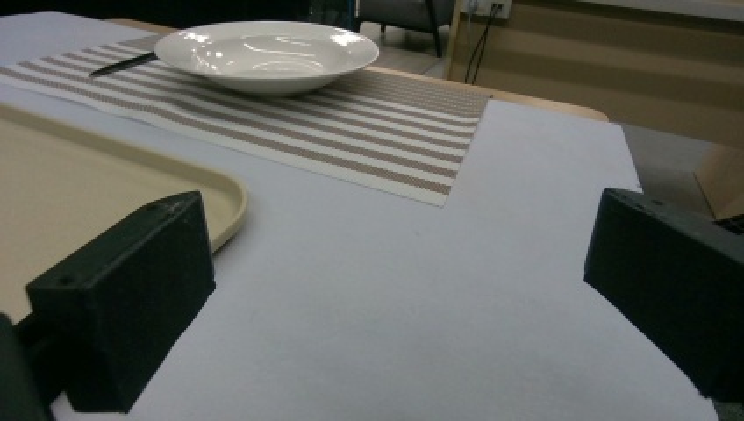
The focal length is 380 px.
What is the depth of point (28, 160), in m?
0.242
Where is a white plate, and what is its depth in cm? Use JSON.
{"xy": [262, 57], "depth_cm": 43.4}
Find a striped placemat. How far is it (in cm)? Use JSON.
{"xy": [376, 132], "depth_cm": 31.7}
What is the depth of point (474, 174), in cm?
27.2
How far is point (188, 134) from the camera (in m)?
0.293
